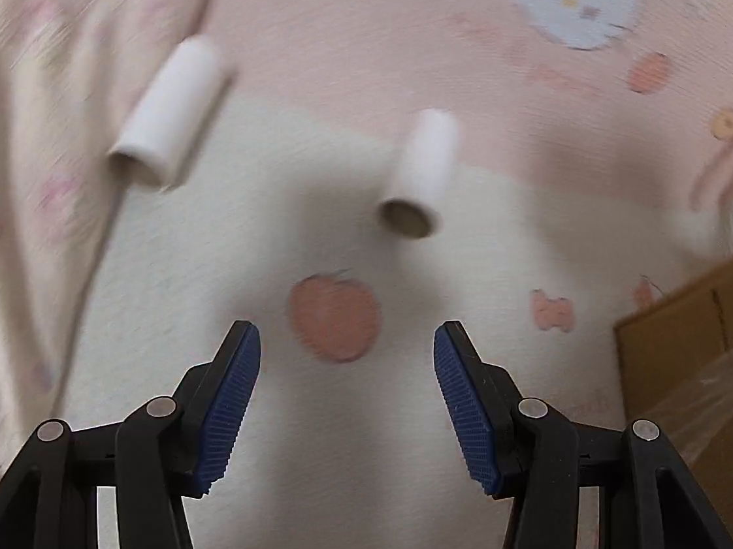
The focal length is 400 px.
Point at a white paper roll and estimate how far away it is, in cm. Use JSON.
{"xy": [413, 195], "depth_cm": 25.8}
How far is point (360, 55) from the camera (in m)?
0.315
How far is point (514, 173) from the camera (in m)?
0.374
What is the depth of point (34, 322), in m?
0.137
